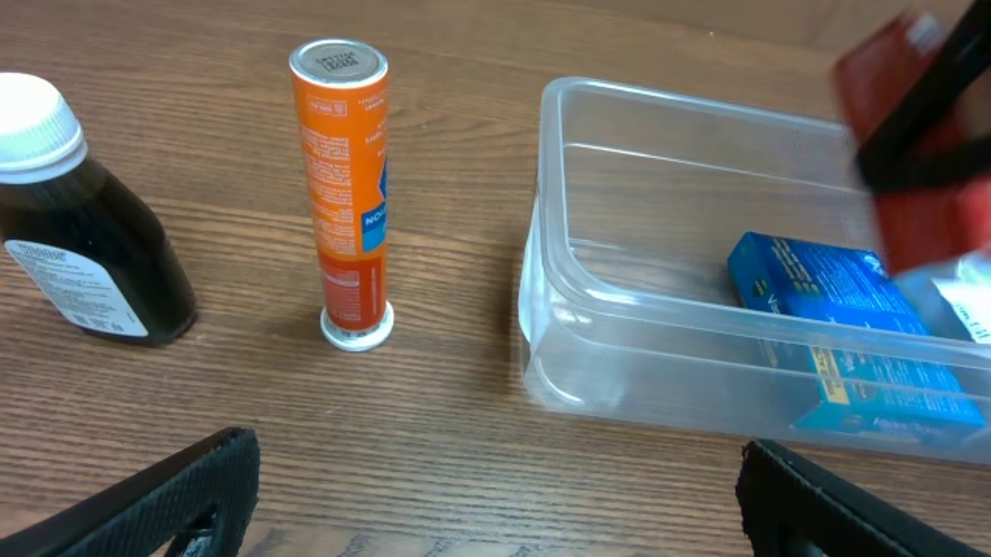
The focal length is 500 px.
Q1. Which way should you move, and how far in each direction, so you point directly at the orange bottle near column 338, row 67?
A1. Left by 1.7 inches; up by 2.5 inches

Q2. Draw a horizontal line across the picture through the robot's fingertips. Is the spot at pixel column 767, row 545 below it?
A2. Yes

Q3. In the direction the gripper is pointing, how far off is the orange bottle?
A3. 3.2 inches

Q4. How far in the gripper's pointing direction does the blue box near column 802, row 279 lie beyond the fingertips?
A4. 6.6 inches

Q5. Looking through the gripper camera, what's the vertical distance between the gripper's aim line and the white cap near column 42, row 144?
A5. Up by 1.7 inches

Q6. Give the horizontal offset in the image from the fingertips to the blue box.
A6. Right by 6.3 inches

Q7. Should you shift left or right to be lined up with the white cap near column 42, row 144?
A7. Left

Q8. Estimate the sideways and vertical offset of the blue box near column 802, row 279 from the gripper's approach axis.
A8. Right by 6.3 inches; down by 1.7 inches

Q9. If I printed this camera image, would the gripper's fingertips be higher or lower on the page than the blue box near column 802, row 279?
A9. Lower

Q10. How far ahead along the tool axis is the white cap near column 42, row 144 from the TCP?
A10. 3.2 inches

